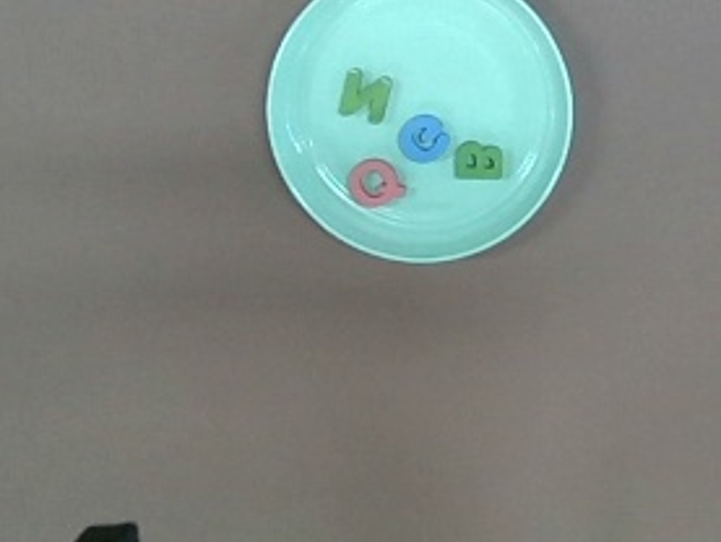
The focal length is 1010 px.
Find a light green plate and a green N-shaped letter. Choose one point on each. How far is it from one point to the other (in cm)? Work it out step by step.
Light green plate: pixel (422, 102), depth ≈ 67.4 cm
Green N-shaped letter: pixel (357, 95), depth ≈ 67.3 cm
Difference across the image ≈ 4.4 cm
Depth difference = 67.4 − 67.3 = 0.1 cm
Straight-line distance = √(difference across the image² + depth difference²) = √(4.4² + 0.1²) = 4.4 cm
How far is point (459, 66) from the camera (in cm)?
66.9
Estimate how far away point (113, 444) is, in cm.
73.1
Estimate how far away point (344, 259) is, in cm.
70.1
